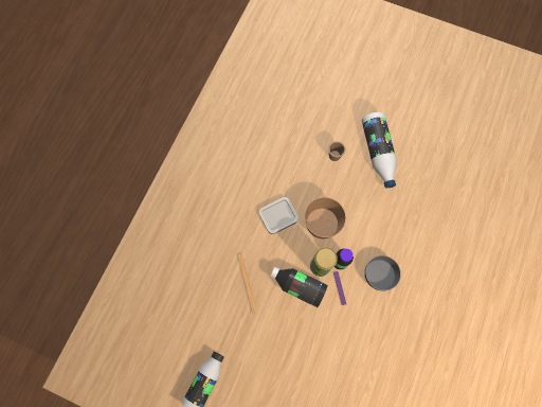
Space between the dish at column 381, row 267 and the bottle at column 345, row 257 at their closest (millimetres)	41
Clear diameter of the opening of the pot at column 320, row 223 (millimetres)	103
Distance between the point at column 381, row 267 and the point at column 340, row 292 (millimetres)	127
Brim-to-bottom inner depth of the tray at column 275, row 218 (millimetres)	8
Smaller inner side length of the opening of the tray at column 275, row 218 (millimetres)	62
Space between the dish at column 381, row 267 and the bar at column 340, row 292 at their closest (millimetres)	63
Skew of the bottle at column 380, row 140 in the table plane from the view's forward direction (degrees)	9
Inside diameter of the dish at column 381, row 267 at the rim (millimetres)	85
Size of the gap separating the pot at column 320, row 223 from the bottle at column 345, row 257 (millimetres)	37
